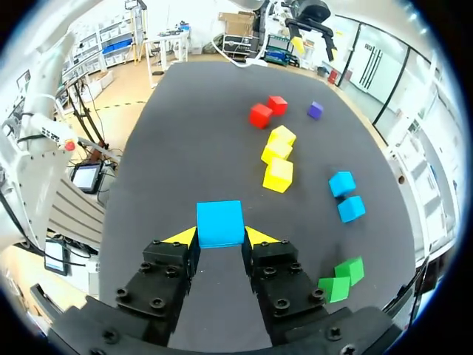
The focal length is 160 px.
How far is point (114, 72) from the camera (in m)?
2.375
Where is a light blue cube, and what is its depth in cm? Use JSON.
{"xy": [342, 184], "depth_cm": 18.5}
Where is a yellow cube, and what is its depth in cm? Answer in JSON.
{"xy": [278, 175], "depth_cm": 17.7}
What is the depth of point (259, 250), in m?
0.072
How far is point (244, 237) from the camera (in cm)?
9.4
